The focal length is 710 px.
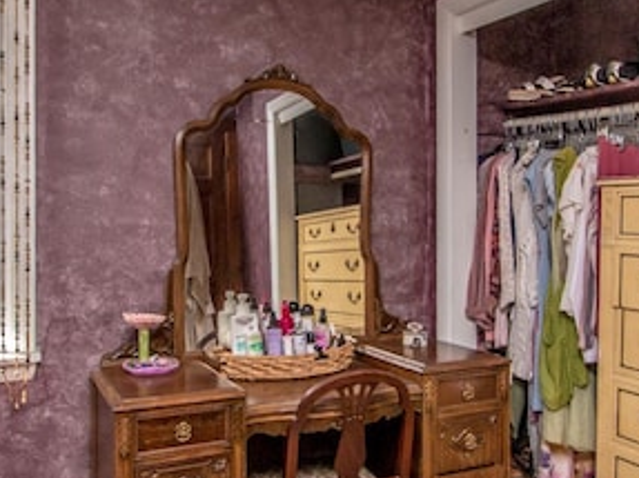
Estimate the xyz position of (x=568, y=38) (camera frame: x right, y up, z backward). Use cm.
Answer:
(117, 93, -337)

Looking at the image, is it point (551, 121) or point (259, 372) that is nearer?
point (259, 372)

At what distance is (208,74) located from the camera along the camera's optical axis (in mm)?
2736

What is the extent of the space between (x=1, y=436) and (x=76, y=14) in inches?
57.6

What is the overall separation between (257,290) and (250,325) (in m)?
0.18

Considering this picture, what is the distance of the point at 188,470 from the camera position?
199 centimetres

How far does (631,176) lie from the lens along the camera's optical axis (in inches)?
93.0

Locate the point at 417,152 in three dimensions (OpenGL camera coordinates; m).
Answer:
(0.44, 0.38, -3.20)

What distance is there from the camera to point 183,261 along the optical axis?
2.63 m

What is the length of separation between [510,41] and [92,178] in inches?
79.4

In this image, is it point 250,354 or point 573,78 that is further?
point 573,78

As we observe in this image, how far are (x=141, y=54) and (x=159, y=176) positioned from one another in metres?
0.44

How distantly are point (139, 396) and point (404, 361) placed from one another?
0.97 meters

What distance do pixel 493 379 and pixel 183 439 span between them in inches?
44.4

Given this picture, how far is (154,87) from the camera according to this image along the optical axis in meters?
2.64

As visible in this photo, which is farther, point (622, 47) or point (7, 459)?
point (622, 47)

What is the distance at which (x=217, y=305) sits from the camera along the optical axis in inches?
106

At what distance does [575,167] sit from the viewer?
8.46 ft

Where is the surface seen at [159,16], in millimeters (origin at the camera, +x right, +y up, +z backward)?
(-579, 804, -2652)

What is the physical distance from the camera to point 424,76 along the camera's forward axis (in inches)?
126

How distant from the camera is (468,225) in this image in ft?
10.3
